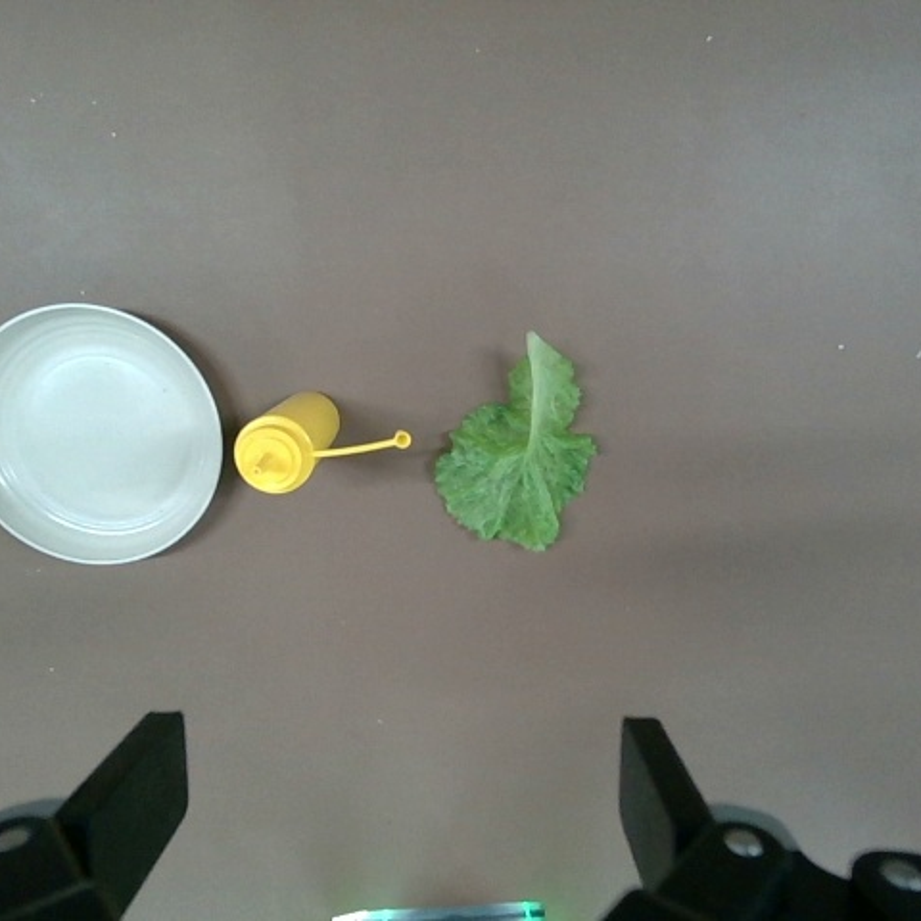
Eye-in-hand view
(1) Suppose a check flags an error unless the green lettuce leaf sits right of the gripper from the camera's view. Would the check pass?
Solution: yes
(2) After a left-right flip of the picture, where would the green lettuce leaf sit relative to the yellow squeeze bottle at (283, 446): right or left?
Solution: left
